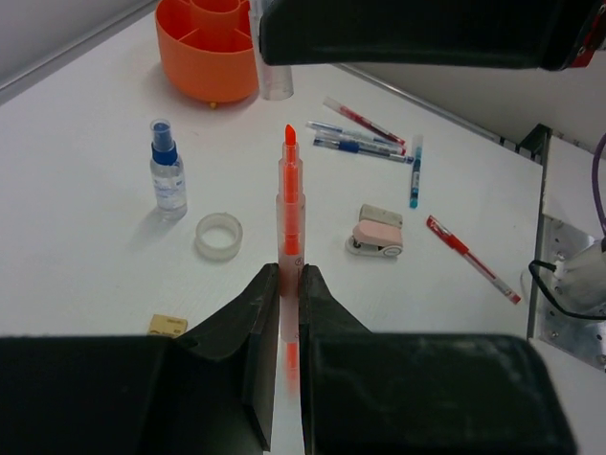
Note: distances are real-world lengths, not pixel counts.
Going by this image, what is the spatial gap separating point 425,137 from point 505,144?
6.86 inches

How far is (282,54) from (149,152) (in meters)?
0.414

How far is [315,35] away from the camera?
0.096m

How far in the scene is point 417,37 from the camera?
4.01 inches

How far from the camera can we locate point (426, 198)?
51.5 cm

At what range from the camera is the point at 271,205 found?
0.458 metres

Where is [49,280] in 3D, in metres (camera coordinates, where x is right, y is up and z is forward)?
(-0.246, -0.051, 0.359)

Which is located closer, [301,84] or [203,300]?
[203,300]

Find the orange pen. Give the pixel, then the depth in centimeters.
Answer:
[289,203], 12.5 centimeters

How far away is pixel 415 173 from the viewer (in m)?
0.530

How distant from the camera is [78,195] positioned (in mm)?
413

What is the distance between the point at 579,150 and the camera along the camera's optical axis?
639 mm

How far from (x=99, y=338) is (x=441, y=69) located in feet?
2.448

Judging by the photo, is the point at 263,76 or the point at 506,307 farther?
the point at 506,307

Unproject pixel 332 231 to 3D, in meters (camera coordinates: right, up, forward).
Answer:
(0.036, -0.005, 0.455)

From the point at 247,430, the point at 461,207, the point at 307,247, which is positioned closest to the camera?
the point at 247,430

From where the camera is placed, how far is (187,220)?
42.3 cm

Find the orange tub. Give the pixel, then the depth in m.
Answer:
[201, 55], 0.448 m

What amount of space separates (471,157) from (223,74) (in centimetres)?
38.8
